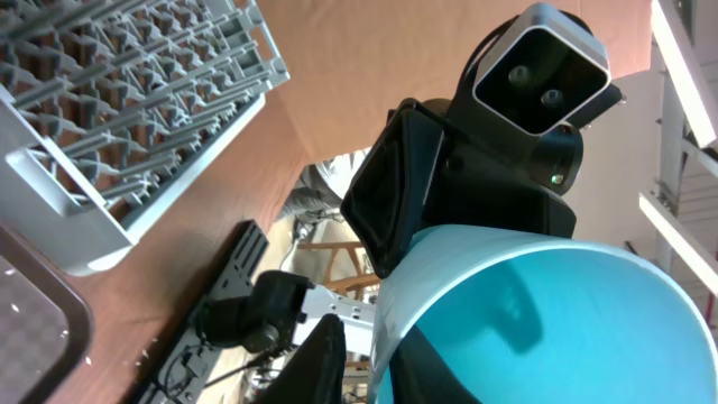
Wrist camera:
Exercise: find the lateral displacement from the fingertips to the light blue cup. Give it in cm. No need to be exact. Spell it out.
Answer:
Seven centimetres right
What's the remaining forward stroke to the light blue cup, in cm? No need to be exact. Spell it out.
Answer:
Three centimetres
